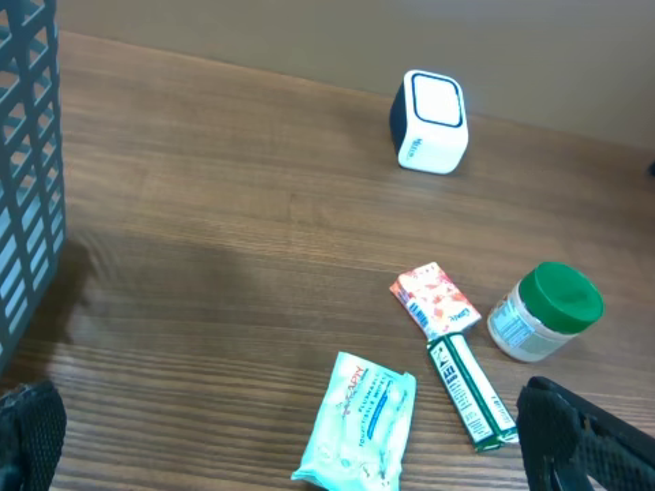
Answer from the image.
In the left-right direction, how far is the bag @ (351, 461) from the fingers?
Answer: right: 4cm
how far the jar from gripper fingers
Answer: approx. 36cm
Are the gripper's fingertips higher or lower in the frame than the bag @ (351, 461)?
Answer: higher
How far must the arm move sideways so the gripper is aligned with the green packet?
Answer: right: 16cm
